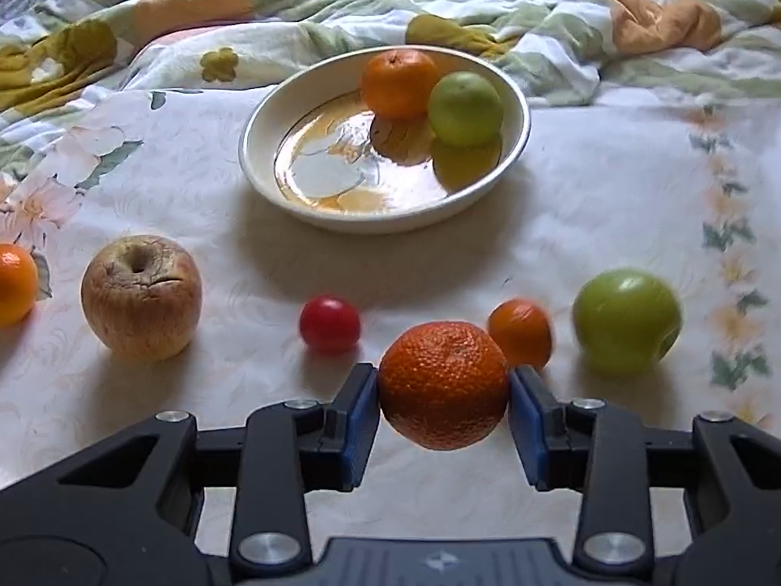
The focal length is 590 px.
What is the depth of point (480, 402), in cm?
12.7
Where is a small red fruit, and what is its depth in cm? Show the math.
Pixel: (329, 320)
Edges: (298, 322), (361, 330)
Size in pixels = √((361 − 298)² + (330 − 322)²) = 64 px
Real size ≈ 3.3 cm
Depth = focal length × real size ÷ size in pixels = 590 × 3.3 ÷ 64 = 30.4 cm
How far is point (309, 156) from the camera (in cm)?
40.4
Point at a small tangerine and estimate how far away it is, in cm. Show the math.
Pixel: (520, 332)
Edges: (504, 302), (545, 366)
Size in pixels = √((545 − 504)² + (366 − 302)²) = 76 px
Real size ≈ 3.6 cm
Depth = focal length × real size ÷ size in pixels = 590 × 3.6 ÷ 76 = 27.9 cm
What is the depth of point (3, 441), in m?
0.262
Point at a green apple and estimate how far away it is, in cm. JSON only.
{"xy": [624, 320], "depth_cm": 25.5}
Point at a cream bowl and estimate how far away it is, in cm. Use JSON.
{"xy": [384, 142], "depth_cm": 41.0}
